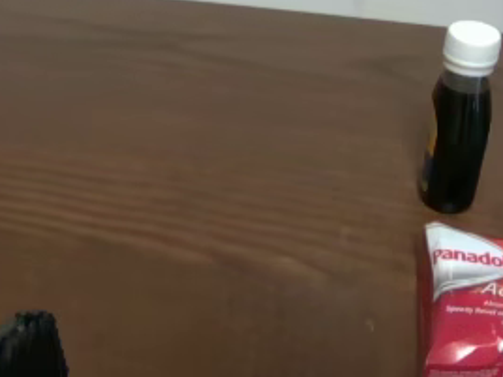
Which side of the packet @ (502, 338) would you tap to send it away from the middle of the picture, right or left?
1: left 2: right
1
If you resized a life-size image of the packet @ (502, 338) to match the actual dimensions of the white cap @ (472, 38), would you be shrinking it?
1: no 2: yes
2
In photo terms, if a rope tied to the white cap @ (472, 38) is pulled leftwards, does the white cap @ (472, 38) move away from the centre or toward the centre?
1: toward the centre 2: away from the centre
1
